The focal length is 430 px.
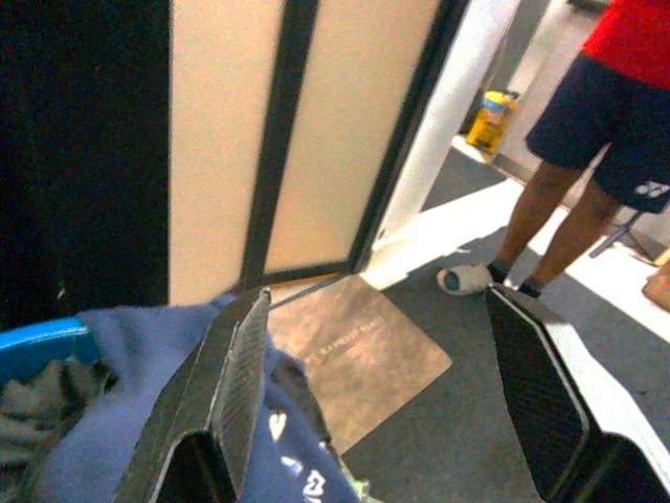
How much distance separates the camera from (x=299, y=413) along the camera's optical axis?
283mm

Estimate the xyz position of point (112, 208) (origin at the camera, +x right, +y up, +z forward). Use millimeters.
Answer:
(-172, 31, 322)

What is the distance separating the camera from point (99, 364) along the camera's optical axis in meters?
0.32

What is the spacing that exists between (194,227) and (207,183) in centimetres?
10.0

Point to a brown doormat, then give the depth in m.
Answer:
(361, 362), 0.984 m

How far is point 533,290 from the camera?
4.013 feet

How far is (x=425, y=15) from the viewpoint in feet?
2.63

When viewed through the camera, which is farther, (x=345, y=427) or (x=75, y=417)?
(x=345, y=427)

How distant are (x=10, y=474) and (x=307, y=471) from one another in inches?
7.13

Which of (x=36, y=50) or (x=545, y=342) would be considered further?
(x=36, y=50)

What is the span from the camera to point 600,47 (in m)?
0.88

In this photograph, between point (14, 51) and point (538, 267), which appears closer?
point (14, 51)

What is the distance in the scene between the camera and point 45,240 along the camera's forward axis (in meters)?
0.30

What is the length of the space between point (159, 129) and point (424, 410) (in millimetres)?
827

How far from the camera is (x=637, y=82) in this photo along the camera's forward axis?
2.792 feet

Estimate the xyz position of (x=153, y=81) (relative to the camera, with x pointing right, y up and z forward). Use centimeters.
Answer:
(-12.5, 11.4, 28.7)

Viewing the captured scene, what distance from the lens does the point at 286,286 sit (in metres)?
1.09

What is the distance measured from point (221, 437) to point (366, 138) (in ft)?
2.94
